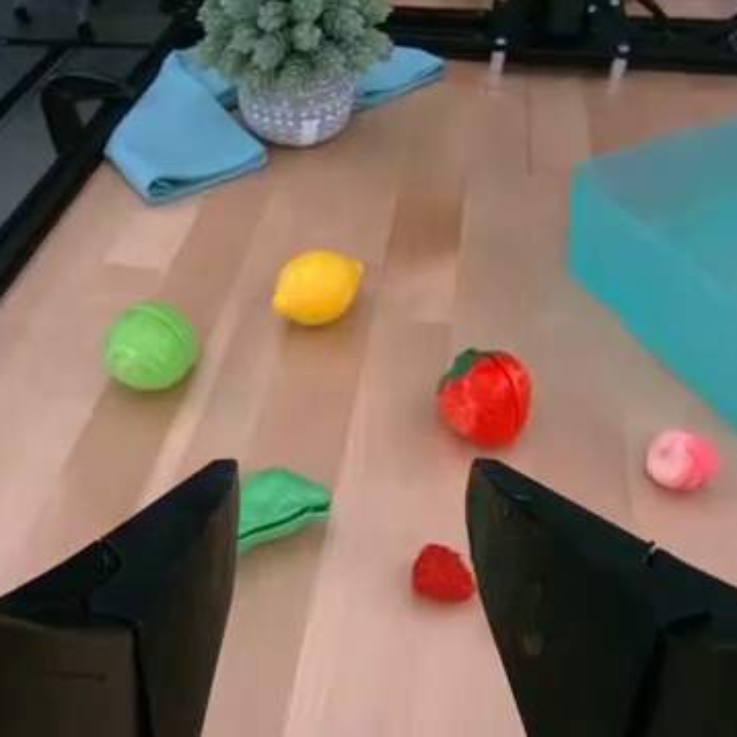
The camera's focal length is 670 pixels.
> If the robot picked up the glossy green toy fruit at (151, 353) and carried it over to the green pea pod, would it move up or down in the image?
down
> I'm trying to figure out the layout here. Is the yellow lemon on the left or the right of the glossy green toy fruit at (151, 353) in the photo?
right
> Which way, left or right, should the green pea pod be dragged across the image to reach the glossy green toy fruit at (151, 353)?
left
